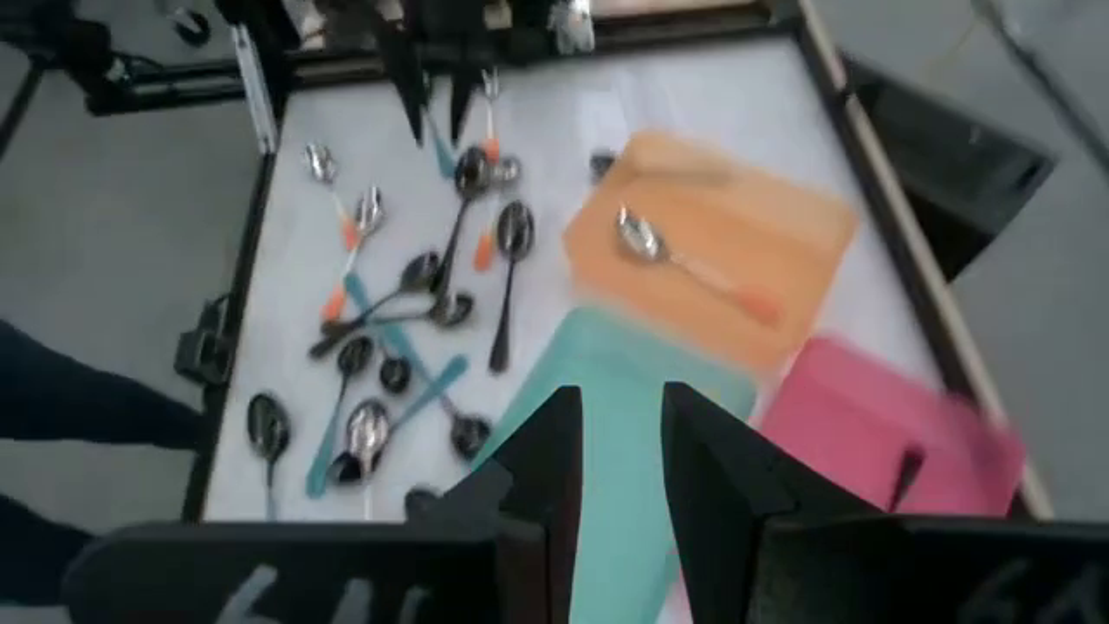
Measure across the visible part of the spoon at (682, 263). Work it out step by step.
Real size ≈ 20.4 cm
Opposite edges: (617, 222), (775, 323)
Size in pixels = √((775 − 617)² + (323 − 222)²) = 188 px
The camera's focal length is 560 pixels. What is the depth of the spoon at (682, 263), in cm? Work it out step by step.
Depth = focal length × real size ÷ size in pixels = 560 × 20.4 ÷ 188 = 60.8 cm
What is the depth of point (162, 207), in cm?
175.6
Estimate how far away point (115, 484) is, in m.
1.42
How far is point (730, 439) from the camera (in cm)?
8.0
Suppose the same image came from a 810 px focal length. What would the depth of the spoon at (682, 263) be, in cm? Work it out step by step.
Depth = focal length × real size ÷ size in pixels = 810 × 20.4 ÷ 188 = 87.9 cm
